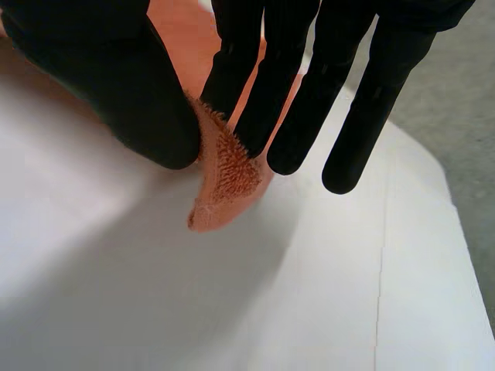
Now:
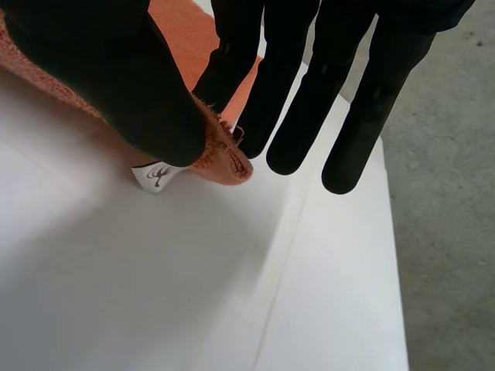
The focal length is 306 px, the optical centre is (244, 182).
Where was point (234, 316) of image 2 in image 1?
out of view
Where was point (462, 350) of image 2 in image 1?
out of view
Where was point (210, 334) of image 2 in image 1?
out of view
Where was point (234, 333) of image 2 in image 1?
out of view
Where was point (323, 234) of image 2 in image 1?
[407, 297]
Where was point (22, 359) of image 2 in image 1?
out of view
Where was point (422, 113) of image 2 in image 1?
[488, 139]
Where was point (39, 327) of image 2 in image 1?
out of view
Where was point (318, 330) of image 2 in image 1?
out of view
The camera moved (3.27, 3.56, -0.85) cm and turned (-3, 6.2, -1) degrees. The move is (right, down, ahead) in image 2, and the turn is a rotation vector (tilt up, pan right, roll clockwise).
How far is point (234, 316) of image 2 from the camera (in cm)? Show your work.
Same point in image 1: out of view, so can't triangulate
Estimated depth ≈ 16.8 cm
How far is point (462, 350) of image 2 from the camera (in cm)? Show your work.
Same point in image 1: out of view, so can't triangulate
Estimated depth ≈ 86.2 cm
